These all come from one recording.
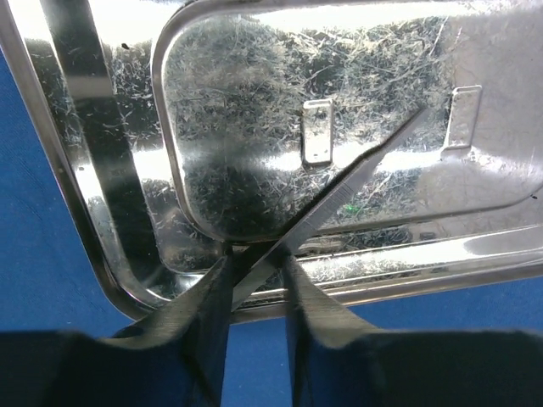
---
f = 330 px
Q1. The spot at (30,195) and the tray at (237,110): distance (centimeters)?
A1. 8.5 centimetres

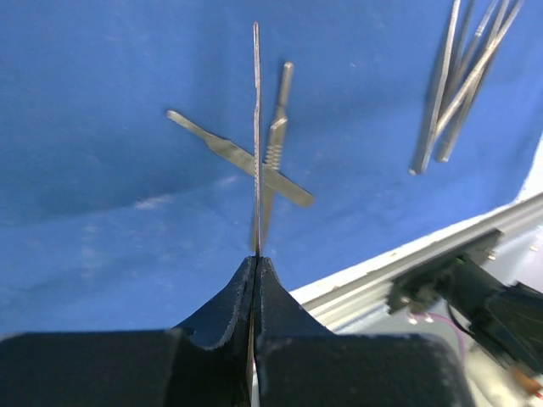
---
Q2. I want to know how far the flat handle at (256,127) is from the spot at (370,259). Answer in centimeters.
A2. 22.1 centimetres

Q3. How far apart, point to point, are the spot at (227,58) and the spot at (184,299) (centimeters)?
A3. 16.2 centimetres

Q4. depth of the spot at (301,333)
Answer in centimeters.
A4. 3.3 centimetres

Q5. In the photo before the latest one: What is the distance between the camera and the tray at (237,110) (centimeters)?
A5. 11.8 centimetres

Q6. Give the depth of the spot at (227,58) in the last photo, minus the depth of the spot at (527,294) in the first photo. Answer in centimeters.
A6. -3.2 centimetres

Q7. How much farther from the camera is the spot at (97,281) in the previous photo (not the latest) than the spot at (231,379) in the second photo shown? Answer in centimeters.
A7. 8.0 centimetres

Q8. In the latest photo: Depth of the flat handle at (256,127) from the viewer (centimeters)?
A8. 17.6 centimetres

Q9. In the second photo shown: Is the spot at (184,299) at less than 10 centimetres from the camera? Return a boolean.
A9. False

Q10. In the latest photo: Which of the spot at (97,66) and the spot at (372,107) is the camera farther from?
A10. The spot at (372,107)

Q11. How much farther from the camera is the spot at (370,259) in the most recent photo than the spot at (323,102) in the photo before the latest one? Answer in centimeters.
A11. 22.3 centimetres

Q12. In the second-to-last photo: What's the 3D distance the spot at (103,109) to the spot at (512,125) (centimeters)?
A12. 15.8 centimetres

